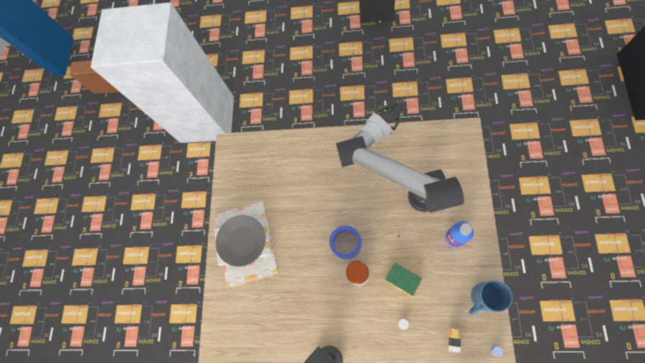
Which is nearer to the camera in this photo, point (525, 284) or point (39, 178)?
point (525, 284)

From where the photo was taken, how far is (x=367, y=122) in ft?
4.023

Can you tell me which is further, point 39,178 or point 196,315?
point 39,178

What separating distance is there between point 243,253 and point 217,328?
0.804 feet

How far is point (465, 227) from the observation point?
107.7cm

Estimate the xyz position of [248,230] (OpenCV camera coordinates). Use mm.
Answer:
(-240, 158, 1263)

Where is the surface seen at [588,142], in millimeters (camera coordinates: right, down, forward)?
(1354, -196, 1976)

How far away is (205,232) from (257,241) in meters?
0.936

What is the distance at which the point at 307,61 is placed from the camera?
232.5cm

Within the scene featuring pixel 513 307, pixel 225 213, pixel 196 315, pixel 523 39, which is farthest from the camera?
pixel 523 39

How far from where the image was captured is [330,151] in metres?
1.352

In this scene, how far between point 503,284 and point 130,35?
5.277ft

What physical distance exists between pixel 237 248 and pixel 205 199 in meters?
0.968

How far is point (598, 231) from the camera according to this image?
184.5 cm

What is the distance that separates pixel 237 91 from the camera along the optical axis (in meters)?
2.322

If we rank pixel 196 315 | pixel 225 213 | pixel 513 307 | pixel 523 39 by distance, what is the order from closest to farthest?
pixel 225 213
pixel 513 307
pixel 196 315
pixel 523 39

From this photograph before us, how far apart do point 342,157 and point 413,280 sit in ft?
1.394

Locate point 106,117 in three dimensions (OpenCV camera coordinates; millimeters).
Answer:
(-1321, -395, 2380)

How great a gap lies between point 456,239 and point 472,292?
0.568ft

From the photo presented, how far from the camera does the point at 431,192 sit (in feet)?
3.223

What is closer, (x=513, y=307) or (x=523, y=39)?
(x=513, y=307)

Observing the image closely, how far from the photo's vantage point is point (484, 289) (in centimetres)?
115.6

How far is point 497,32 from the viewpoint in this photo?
2.228m
